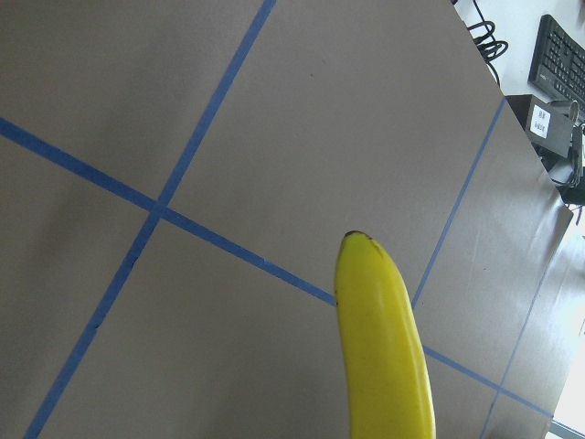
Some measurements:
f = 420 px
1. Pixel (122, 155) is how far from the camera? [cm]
32.0 cm.
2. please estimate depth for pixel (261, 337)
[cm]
43.6 cm.
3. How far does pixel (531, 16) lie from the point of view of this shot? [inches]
33.8 in.
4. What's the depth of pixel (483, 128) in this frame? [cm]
62.7 cm.
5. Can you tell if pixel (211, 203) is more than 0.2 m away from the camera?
Yes.
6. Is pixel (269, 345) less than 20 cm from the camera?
No.
